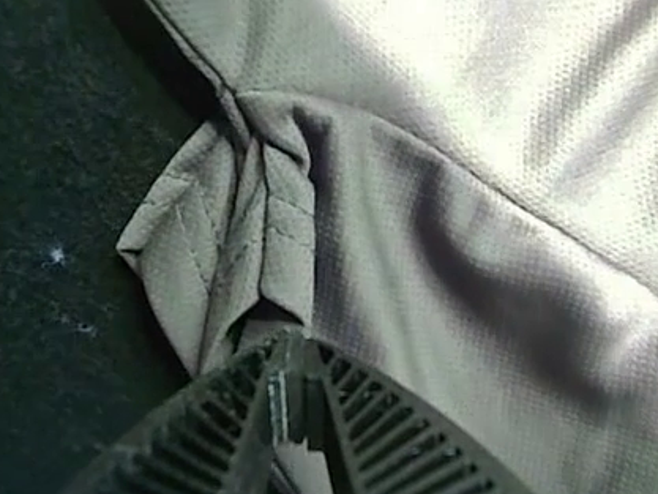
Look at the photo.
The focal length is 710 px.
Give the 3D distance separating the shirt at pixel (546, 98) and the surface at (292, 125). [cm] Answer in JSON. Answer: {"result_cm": 5.2}
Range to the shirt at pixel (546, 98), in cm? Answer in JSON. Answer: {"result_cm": 14.6}
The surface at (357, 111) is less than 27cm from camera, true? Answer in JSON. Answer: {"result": true}
